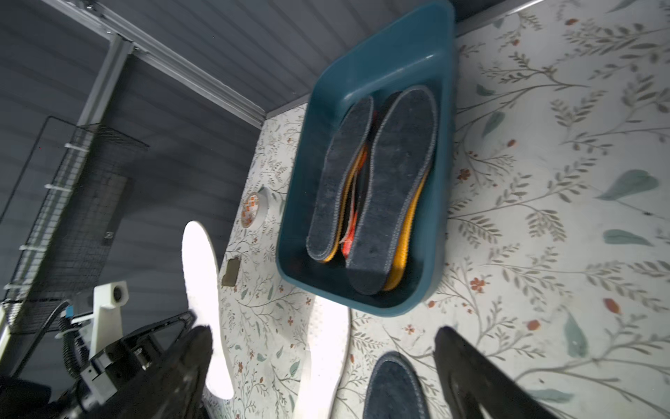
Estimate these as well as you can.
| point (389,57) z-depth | 35.9 centimeters |
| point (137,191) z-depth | 61.7 centimeters |
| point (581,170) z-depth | 20.2 centimeters |
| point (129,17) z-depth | 54.5 centimeters |
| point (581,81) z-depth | 21.8 centimeters |
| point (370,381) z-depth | 27.9 centimeters |
